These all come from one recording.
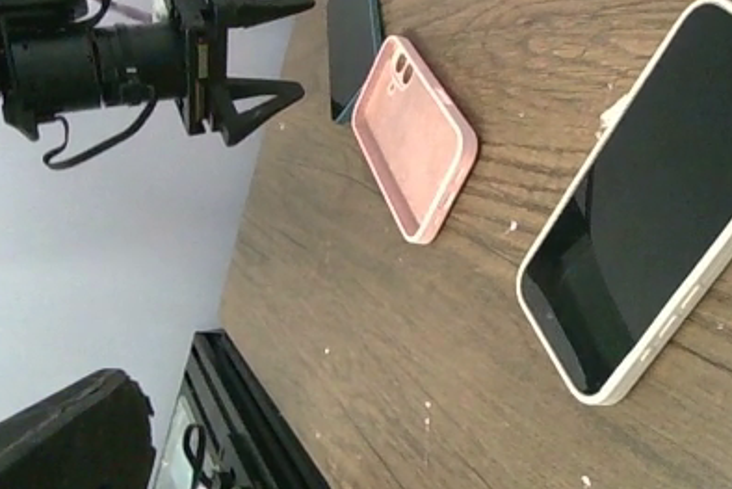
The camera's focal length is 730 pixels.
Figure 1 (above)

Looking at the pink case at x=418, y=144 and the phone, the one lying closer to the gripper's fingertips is the phone.
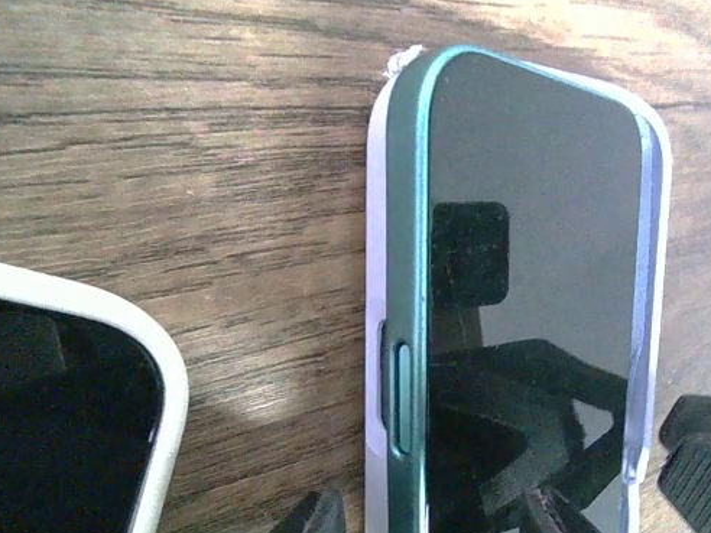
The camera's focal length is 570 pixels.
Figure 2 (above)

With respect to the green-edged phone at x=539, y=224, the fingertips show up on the left side of the frame.
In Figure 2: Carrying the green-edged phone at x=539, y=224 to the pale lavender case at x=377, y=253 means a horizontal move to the left in the frame.
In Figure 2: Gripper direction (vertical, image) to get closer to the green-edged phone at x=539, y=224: up.
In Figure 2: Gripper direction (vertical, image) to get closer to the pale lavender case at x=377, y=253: up.
